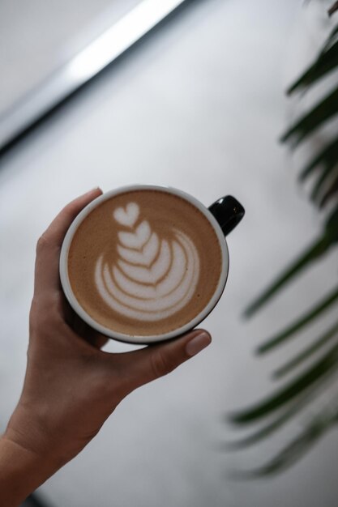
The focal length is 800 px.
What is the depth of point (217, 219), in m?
0.465
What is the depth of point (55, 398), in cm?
47.3
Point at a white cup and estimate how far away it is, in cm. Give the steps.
Location: (216, 219)
Endpoints: (69, 301), (242, 212)
Span in pixels = √((242 − 69)² + (301 − 212)²) = 195 px
Real span ≈ 11.1 cm
Distance = focal length × real span ÷ span in pixels = 800 × 11.1 ÷ 195 = 45.5 cm
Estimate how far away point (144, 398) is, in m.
0.610
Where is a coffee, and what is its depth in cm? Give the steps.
Location: (145, 262)
Endpoints: (69, 280), (220, 246)
Span in pixels = √((220 − 69)² + (280 − 246)²) = 155 px
Real span ≈ 8.6 cm
Distance = focal length × real span ÷ span in pixels = 800 × 8.6 ÷ 155 = 44.4 cm
